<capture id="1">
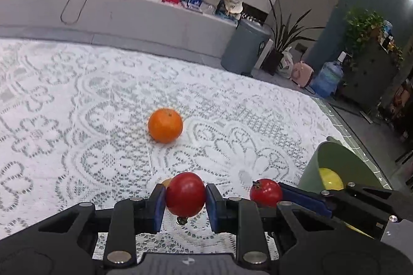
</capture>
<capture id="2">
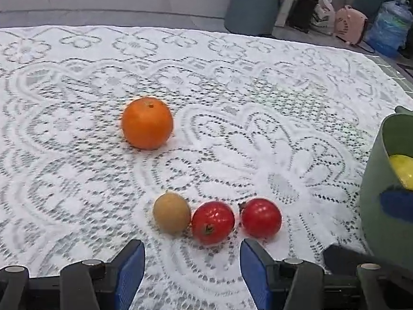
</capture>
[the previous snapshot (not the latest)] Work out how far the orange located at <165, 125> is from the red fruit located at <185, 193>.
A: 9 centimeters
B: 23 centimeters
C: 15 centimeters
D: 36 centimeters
C
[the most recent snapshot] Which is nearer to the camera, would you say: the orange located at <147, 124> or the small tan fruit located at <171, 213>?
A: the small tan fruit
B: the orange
A
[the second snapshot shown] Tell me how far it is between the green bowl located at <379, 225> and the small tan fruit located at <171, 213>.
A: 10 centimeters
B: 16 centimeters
B
